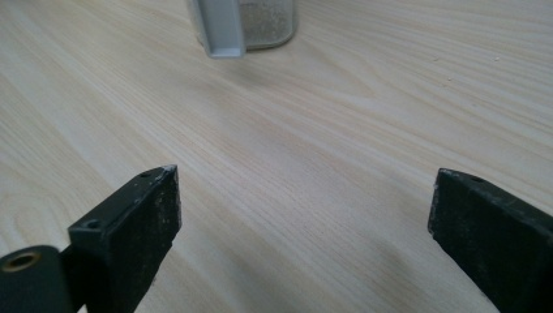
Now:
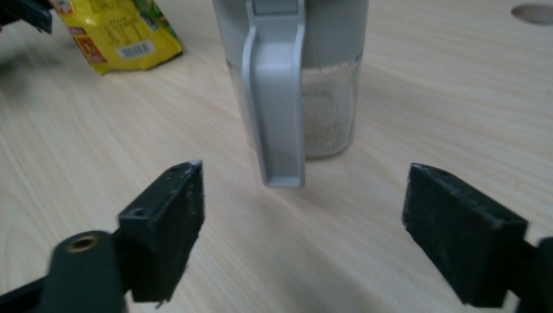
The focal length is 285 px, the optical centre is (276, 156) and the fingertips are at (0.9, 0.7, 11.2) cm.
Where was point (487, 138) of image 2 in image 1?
[415, 29]
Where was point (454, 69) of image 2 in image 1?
out of view
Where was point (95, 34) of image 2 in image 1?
out of view
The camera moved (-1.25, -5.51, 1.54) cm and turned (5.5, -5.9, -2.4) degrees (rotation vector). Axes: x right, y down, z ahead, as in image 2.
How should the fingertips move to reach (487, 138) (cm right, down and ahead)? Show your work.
In image 1: (415, 29)
Lens distortion: small
Corrected for the turn = (415, 29) rotated by (-5.5, 5.9, 2.4) degrees = (452, 61)
Disparity in y = 61 - 138 = -77 px
Pixels from centre = 61 - 156 = -95 px
Depth = (focal length * move down - pixels from centre * move ahead) / disparity = (285 * (-5.51) - (-95) * 1.54) / (-77) = (-1570.35 - (-146.3)) / (-77) = -1424.05 / (-77) = 18.5 cm
Right of the camera ~ 13.9 cm
Down from the camera ~ -1.1 cm
Offset = (right, down, depth) - fingertips = (13.9, -1.1, 18.5) - (0.9, 0.7, 11.2) = (13.0, -1.8, 7.3) cm
If I closed now, would that point be between the fingertips? no
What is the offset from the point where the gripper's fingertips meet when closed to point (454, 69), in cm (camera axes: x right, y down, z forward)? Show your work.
In image 1: out of view, so can't triangulate
Depth by eye ~ 23.2 cm
Right of the camera ~ 14.7 cm
Down from the camera ~ -7.1 cm
Offset = (right, down, depth) - fingertips = (14.7, -7.1, 23.2) - (0.9, 0.7, 11.2) = (13.8, -7.8, 12.0) cm
If I closed now, would that point be between the fingertips? no
